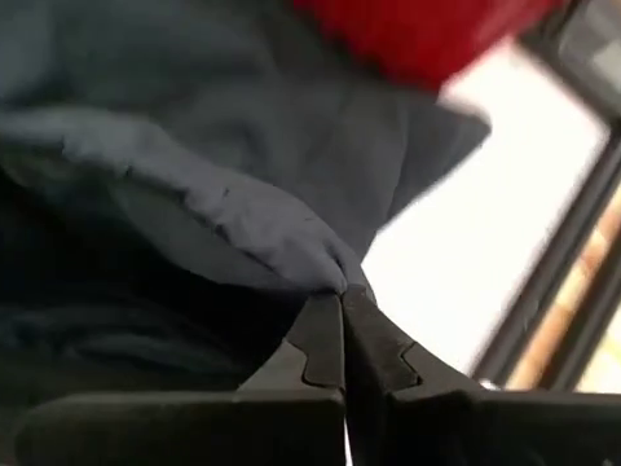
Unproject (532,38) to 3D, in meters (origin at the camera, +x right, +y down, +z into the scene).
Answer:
(0.194, -0.171, 0.372)

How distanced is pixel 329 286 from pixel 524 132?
1.073 feet

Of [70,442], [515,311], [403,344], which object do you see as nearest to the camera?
[70,442]

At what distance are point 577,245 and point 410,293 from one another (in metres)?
0.154

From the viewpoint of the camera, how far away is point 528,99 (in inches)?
14.47

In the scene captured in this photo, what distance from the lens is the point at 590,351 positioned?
12.96 inches

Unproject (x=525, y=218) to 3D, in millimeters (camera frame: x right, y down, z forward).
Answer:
(176, -12, 349)

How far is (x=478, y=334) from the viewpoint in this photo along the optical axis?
320mm

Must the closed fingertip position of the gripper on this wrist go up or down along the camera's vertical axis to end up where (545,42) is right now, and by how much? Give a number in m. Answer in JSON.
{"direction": "up", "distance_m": 0.188}

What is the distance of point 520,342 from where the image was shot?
320 millimetres

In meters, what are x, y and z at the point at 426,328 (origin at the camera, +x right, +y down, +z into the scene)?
(0.084, 0.069, 0.309)

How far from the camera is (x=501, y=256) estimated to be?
0.337m

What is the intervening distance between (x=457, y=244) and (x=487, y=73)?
0.151 metres

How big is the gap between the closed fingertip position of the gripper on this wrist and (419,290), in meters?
0.218

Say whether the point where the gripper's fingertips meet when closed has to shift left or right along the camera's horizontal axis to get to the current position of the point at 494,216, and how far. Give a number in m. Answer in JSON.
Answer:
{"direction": "right", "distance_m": 0.141}

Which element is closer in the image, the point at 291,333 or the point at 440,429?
the point at 440,429

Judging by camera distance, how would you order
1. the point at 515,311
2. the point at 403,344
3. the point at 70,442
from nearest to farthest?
the point at 70,442 → the point at 403,344 → the point at 515,311

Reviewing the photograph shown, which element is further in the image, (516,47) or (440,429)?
(516,47)

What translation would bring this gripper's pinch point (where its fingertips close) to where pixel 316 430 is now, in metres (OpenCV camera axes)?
(-0.006, -0.003, -0.075)

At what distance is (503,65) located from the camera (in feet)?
1.194

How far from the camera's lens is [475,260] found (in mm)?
330

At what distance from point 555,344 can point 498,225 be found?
102 millimetres

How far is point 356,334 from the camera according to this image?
0.260 feet

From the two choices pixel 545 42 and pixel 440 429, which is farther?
pixel 545 42

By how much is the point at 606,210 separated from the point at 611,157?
0.050 m

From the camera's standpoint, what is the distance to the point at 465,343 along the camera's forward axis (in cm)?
31.6

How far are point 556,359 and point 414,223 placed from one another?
0.500ft
